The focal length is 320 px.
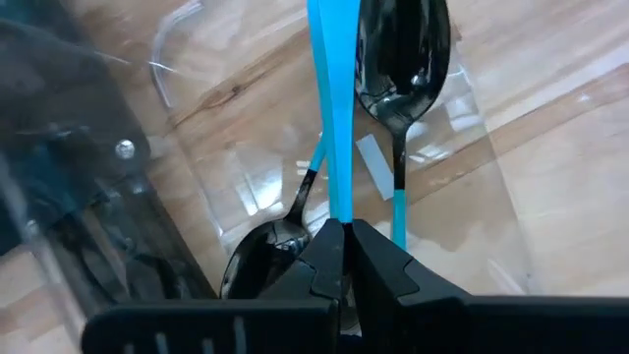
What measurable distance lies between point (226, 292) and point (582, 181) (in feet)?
0.588

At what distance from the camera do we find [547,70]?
14.3 centimetres

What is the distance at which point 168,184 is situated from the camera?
0.181 metres

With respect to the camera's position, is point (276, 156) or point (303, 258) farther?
point (276, 156)

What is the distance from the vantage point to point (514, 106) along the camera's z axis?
14.7 cm

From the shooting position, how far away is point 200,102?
0.170 metres

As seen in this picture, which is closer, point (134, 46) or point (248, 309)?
point (248, 309)

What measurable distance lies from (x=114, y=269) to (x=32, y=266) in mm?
80

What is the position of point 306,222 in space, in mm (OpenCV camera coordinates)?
(-6, 23, 171)

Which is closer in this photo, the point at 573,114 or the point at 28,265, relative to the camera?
the point at 573,114

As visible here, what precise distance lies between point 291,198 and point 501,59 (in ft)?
0.397

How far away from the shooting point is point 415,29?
133 mm

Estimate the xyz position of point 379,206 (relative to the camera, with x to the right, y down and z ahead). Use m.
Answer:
(0.033, 0.014, 0.164)

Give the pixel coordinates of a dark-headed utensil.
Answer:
(334, 108)

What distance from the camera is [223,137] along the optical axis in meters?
0.171

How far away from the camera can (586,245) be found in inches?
6.03

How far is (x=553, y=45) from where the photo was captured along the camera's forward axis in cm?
14.1

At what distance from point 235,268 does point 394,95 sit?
0.368 ft
